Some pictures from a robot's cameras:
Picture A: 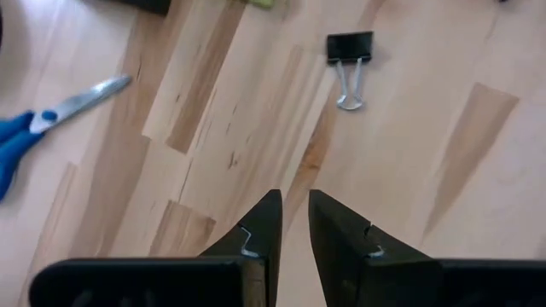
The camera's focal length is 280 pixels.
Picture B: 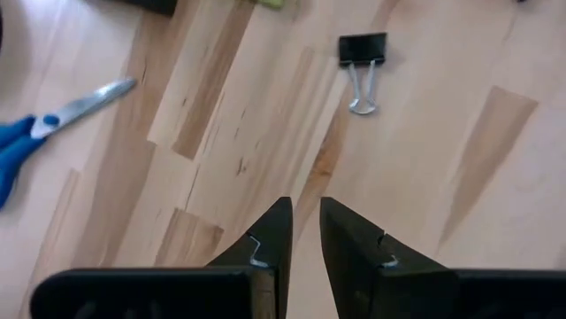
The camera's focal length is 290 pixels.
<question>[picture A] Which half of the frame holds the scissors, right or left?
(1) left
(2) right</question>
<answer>(1) left</answer>
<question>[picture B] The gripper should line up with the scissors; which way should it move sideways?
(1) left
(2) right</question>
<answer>(1) left</answer>
